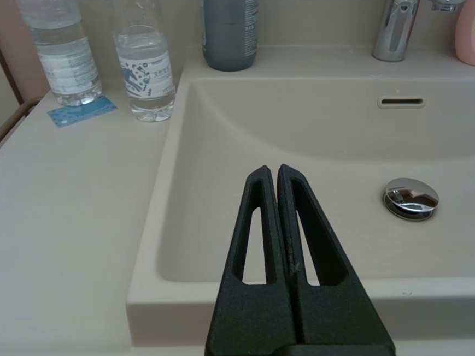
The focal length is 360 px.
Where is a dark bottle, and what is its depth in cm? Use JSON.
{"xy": [226, 12], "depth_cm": 42.6}
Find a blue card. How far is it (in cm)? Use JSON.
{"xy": [65, 116], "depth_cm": 48.1}
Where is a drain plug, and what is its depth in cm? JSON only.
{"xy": [410, 199], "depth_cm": 44.8}
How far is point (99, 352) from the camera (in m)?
0.25
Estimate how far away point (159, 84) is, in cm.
44.8
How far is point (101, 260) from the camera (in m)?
0.31
